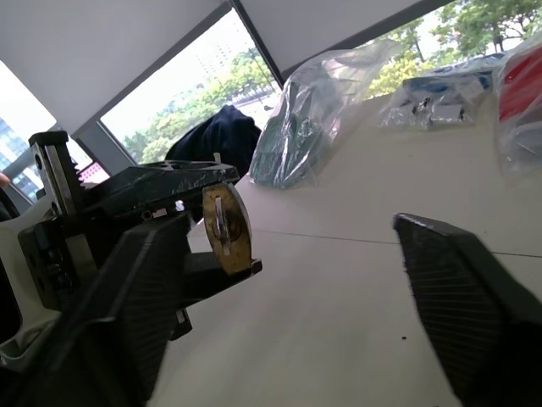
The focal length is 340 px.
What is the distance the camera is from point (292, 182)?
525 mm

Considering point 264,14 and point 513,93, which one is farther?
point 264,14

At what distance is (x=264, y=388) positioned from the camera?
0.873ft

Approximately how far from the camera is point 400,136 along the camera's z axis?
1.488 feet

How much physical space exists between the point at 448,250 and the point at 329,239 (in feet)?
0.991

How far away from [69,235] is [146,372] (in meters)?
0.079

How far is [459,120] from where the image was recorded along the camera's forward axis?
1.289 feet

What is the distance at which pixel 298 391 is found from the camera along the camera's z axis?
245mm

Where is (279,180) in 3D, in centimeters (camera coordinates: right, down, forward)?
(1.8, -3.7, 54.2)

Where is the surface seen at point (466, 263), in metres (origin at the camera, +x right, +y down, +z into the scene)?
(0.041, 0.012, 0.068)

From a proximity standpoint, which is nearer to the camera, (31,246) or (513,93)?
(31,246)

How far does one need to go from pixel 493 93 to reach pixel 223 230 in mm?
434

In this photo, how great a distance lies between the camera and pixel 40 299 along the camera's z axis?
0.134 m

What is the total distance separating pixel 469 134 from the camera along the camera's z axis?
369mm

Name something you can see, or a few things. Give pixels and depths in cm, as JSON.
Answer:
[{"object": "padlock", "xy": [226, 230], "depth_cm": 9.6}]

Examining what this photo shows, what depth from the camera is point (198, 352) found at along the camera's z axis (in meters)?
0.352

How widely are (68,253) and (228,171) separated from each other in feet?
0.237
